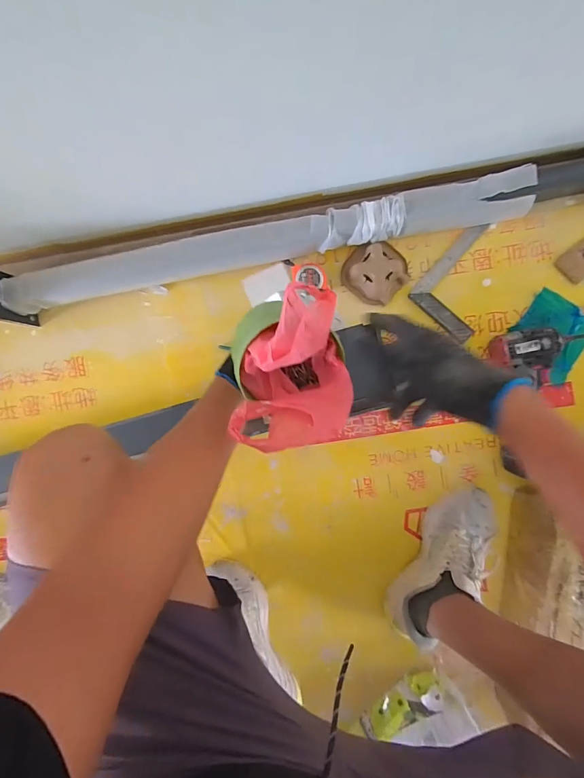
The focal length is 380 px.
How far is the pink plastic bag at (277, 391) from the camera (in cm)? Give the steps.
Edge pixels: (290, 283), (290, 448)
Real size: about 17.4 cm
Size in pixels = 448 - 283 = 165 px
Depth = focal length * real size / size in pixels = 380 * 17.4 / 165 = 40.1 cm
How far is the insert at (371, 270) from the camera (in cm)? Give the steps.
Edge pixels: (396, 249), (354, 295)
Real size: about 11.2 cm
Size in pixels = sqrt((396 - 354)^2 + (295 - 249)^2) = 62 px
Depth = focal length * real size / size in pixels = 380 * 11.2 / 62 = 68.6 cm
